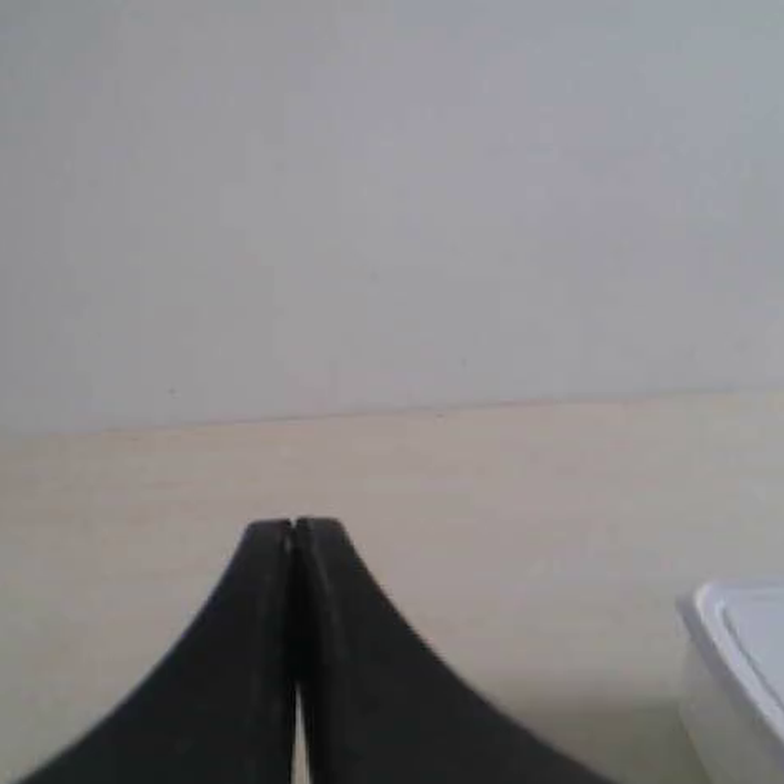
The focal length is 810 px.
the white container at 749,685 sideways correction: Right 186mm.
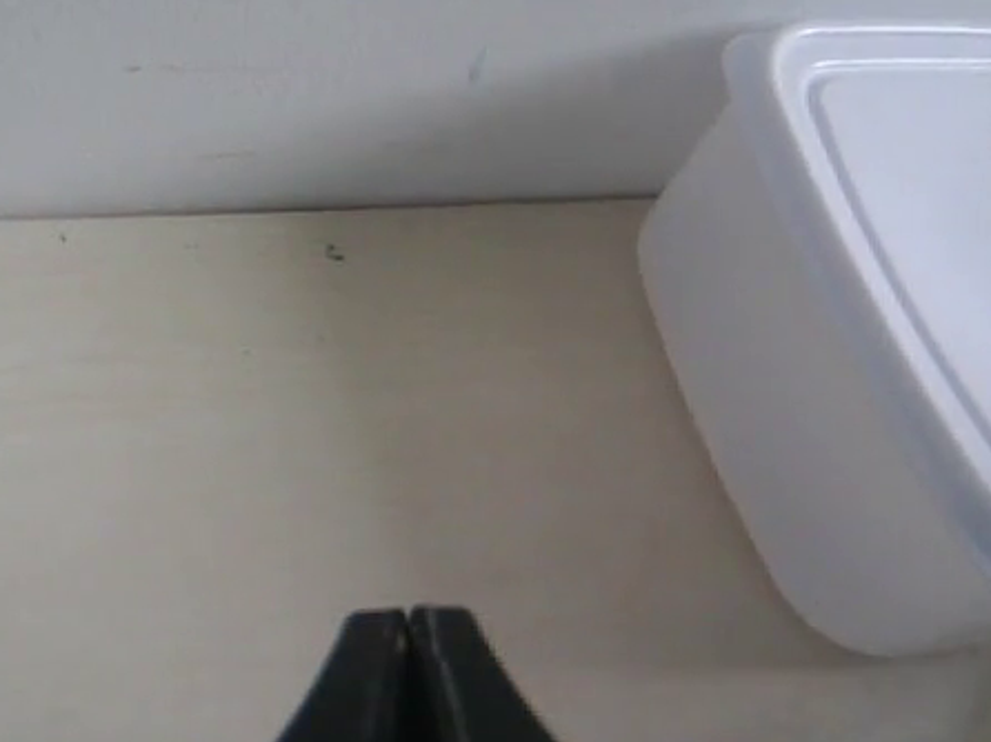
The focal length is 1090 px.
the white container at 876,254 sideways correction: Right 93mm.
